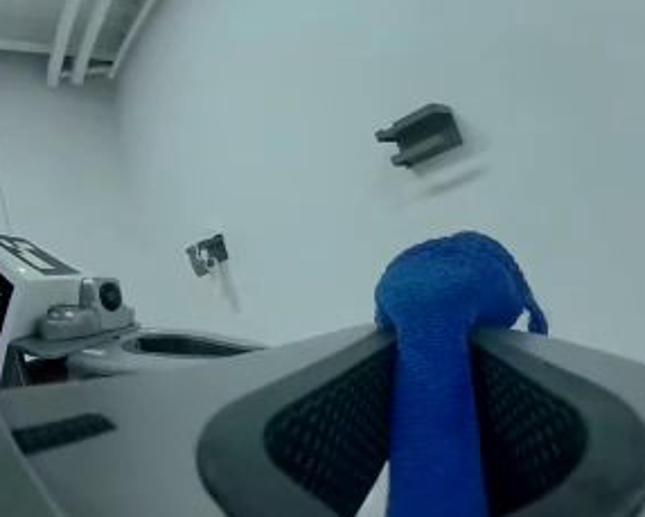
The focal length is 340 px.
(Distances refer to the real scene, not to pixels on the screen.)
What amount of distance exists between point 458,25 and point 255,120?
80.4 cm

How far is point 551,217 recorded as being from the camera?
0.60m

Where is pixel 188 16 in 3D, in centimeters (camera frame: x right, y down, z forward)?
(-74.9, -111.3, 145.1)

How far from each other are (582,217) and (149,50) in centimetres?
233.8

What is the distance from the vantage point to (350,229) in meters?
1.00

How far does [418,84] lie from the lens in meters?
0.72

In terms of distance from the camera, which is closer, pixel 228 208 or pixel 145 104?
pixel 228 208

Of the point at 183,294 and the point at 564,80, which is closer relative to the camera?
the point at 564,80

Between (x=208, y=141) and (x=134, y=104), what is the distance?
1.06m

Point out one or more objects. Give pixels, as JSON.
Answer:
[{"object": "cloth", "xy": [452, 283]}]

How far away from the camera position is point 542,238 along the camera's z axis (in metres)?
0.62

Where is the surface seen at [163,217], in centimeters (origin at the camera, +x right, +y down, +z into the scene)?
(-89.9, -19.2, 196.6)

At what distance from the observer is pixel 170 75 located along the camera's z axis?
1.65m

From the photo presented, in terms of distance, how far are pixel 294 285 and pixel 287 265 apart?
74 mm

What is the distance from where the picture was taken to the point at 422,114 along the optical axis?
0.65 meters

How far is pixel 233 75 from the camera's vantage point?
1.25 m

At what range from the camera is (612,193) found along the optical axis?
19.40 inches

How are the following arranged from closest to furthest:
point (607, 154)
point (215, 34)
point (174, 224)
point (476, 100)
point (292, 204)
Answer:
point (607, 154) → point (476, 100) → point (292, 204) → point (215, 34) → point (174, 224)
